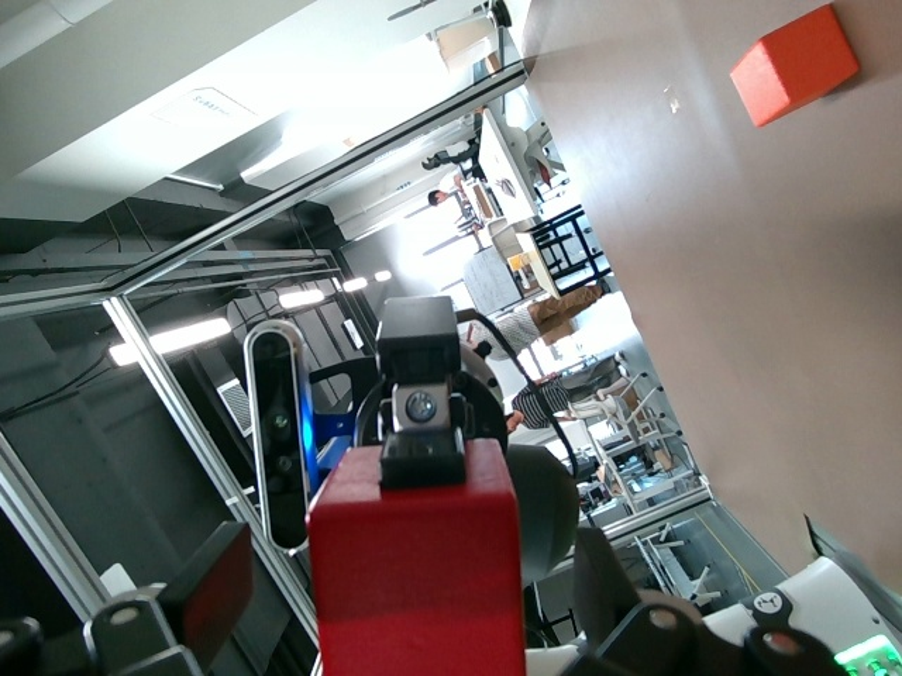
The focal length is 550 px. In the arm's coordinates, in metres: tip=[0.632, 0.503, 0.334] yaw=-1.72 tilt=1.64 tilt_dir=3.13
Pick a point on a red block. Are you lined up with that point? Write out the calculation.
Red block: at (799, 62)
Spot straight below the gripper: right of the picture
Error right in the picture ~ -0.056 m
Error up in the picture ~ -0.249 m
Picture right, in the arm's axes = (cos(yaw), sin(yaw)) = (cos(-1.72), sin(-1.72)) = (-0.149, -0.989)
Picture up, in the arm's axes = (-sin(yaw), cos(yaw)) = (0.989, -0.149)
Move = error right * picture right + error up * picture up = -0.056 * (-0.149, -0.989) + (-0.249) * (0.989, -0.149) = (-0.238, 0.092) m
Goal = tip + move = (0.632, 0.503) + (-0.238, 0.092) = (0.394, 0.595) m
Length of the move = sqrt((-0.238)**2 + 0.092**2) = 0.255 m
Lined up (within 0.02 m)? 0.255 >= 0.02, so no
